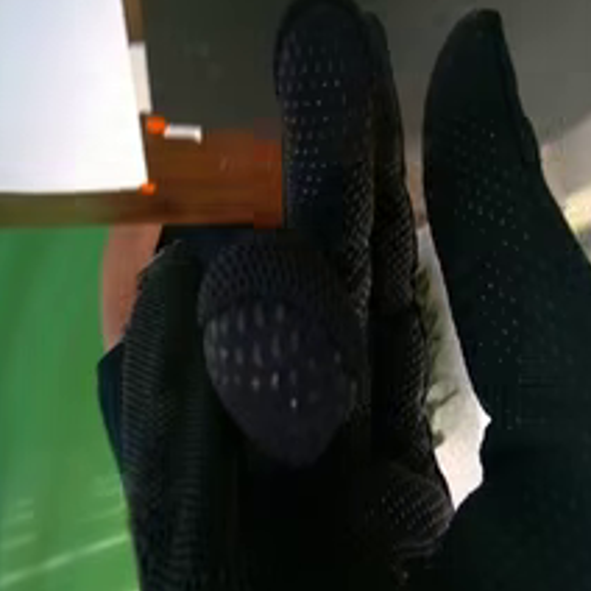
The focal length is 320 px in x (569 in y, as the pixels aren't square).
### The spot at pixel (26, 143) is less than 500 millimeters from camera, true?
yep

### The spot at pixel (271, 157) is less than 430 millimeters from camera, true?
yep

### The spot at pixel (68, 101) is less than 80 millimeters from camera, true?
nope

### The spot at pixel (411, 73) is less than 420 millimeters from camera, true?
yep

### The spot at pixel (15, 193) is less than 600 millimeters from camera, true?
yep

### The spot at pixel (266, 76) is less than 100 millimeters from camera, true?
nope

